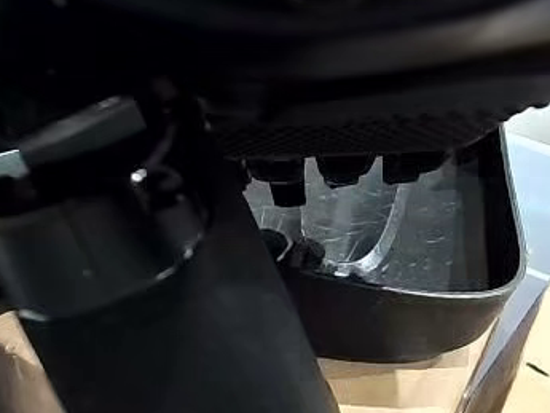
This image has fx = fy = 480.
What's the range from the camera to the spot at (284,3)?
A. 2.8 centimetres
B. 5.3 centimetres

B. 5.3 centimetres

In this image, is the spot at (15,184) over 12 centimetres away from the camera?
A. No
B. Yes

A. No

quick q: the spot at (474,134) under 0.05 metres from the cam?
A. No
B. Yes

A. No

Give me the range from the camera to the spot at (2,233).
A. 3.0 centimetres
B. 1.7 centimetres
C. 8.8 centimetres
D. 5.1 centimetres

D. 5.1 centimetres

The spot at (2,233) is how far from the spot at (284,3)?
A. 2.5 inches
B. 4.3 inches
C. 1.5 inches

C. 1.5 inches

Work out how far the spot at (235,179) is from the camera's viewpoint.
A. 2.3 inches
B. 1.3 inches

A. 2.3 inches

